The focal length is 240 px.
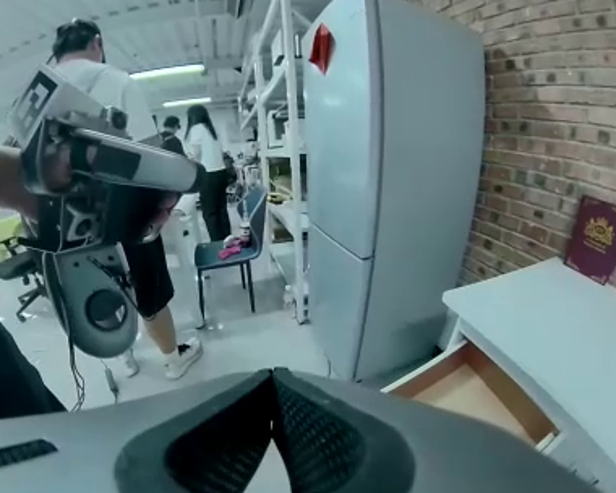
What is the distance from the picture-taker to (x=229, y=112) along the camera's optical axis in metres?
3.80

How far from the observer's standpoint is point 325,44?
2.256ft

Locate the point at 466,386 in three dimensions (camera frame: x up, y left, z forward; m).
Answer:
(-0.348, -0.406, 0.523)

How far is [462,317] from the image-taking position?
442mm

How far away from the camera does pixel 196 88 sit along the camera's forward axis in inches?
139.65

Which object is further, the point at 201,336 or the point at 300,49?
the point at 201,336

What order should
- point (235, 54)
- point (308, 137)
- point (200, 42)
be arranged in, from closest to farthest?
1. point (308, 137)
2. point (200, 42)
3. point (235, 54)

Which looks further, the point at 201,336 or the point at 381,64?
the point at 201,336

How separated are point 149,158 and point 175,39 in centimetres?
401.5

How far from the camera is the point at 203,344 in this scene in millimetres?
1288

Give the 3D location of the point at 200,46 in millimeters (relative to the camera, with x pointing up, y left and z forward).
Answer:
(3025, 1523, 2821)

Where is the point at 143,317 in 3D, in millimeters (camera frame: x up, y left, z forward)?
(-285, 647, 820)

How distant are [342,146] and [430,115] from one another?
0.30m

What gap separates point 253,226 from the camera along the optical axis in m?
1.33

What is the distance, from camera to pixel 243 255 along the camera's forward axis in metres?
1.43

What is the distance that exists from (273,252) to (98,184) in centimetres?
199.6

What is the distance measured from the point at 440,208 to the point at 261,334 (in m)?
1.15

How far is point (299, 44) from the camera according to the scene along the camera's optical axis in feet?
3.37

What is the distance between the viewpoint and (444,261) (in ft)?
3.15

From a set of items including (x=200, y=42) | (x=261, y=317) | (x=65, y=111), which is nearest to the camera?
(x=65, y=111)

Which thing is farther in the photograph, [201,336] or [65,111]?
[201,336]

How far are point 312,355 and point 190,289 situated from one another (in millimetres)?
784

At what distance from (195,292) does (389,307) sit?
3.509 ft
